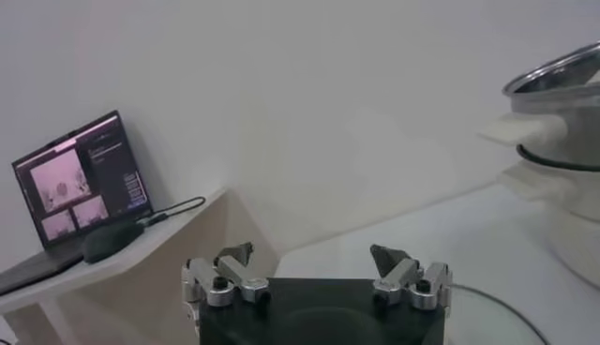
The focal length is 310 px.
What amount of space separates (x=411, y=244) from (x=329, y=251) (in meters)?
0.174

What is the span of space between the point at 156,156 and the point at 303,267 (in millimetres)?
435

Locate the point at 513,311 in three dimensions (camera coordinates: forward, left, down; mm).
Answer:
(335, -233, 151)

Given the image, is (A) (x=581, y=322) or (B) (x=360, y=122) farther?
(B) (x=360, y=122)

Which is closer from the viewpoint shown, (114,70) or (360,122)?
(360,122)

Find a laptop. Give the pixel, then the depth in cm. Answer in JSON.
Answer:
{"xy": [81, 177], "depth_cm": 74.7}

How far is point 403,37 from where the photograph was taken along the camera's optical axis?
59.0cm

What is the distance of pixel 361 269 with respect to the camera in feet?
1.768

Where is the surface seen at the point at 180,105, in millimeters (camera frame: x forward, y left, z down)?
(696, 274, -155)

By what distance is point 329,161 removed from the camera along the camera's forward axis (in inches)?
26.45

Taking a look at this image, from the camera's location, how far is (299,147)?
675 millimetres

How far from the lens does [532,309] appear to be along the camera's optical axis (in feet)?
1.078

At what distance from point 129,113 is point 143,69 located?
0.109 meters

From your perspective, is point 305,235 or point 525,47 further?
point 305,235

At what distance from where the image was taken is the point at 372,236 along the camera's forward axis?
63.5cm

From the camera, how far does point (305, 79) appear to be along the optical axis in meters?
0.638

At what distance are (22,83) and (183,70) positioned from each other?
0.429 m

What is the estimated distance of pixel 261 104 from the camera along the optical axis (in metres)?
0.666
